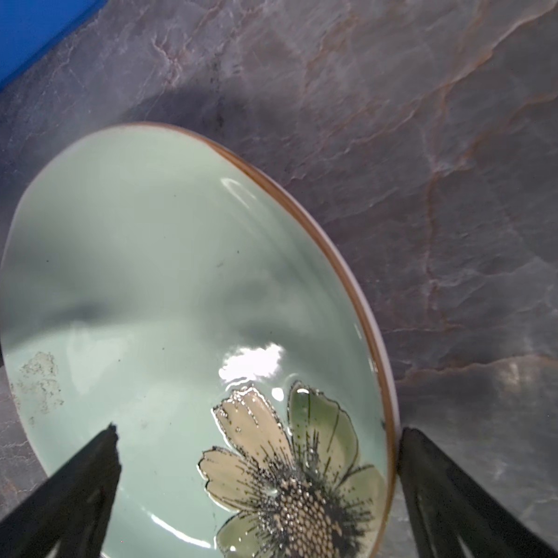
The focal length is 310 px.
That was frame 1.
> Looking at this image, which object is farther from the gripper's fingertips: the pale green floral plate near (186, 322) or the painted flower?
pale green floral plate
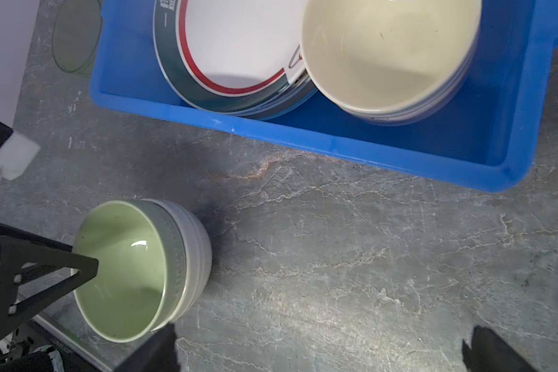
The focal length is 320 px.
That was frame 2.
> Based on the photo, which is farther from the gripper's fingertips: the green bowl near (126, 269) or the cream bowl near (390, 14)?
green bowl
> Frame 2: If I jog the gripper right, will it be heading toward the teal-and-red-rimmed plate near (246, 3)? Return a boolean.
false
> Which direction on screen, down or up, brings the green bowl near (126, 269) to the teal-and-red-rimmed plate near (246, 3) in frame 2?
up
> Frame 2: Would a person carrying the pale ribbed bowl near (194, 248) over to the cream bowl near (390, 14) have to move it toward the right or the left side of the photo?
right
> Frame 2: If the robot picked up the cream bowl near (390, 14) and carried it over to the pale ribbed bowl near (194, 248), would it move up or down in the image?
down
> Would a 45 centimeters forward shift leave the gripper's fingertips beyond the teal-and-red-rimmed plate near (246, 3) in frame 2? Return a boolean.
true
